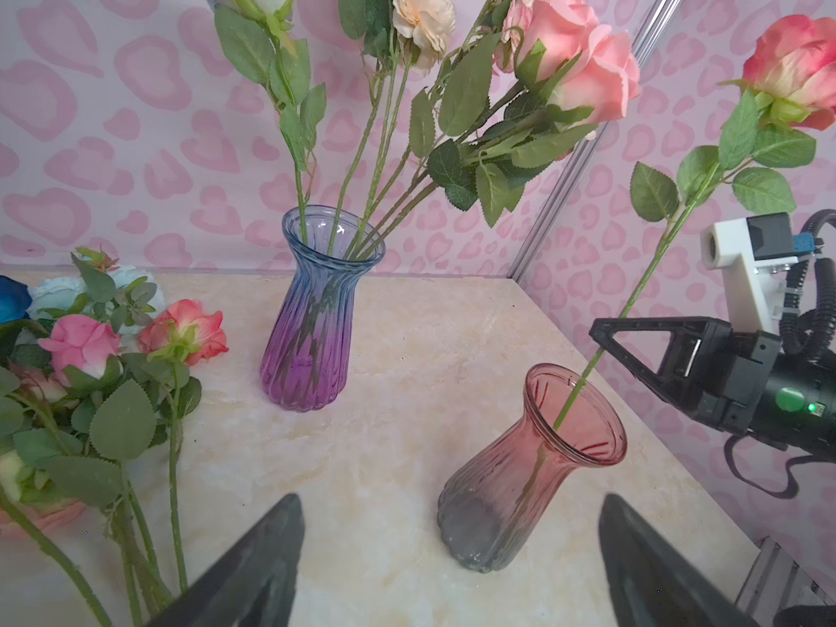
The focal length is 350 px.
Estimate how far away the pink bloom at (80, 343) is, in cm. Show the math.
True size ≈ 5.7 cm
Endpoints: (65, 316), (98, 377)
Size in pixels = √((98 − 65)² + (377 − 316)²) = 69 px
Distance = focal length × true size / size in pixels = 350 × 5.7 / 69 = 28.9 cm
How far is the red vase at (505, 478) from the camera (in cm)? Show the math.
True size ≈ 22.7 cm
Endpoints: (441, 537), (600, 392)
Size in pixels = √((600 − 441)² + (537 − 392)²) = 215 px
Distance = focal length × true size / size in pixels = 350 × 22.7 / 215 = 37.0 cm
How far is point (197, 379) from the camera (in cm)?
42.2
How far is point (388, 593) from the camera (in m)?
0.34
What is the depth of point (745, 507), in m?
0.65
